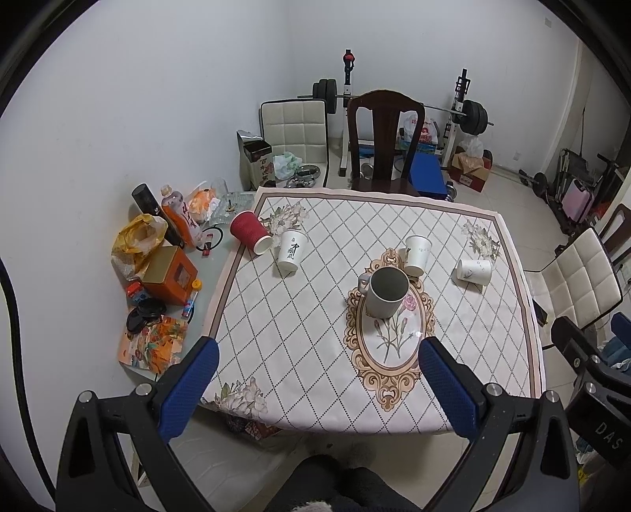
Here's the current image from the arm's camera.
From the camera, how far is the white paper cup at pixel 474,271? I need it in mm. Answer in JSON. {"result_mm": 524}
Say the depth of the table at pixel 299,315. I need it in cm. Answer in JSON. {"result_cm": 54.9}
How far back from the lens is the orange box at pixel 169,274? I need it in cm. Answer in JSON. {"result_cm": 50.7}
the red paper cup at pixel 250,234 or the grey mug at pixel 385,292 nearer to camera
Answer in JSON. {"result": "grey mug"}
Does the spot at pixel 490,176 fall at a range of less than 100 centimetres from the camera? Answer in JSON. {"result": false}
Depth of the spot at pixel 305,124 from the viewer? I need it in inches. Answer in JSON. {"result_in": 49.1}
